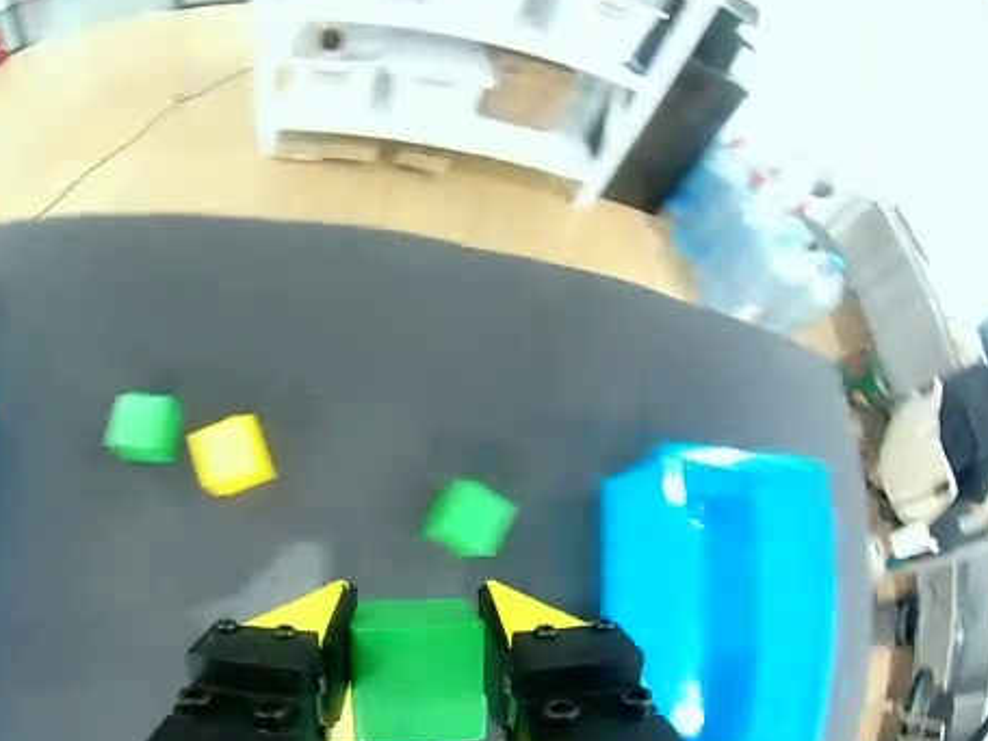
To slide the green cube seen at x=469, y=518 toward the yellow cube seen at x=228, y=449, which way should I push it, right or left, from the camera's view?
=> left
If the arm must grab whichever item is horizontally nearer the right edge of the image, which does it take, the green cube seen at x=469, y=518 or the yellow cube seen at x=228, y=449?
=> the green cube
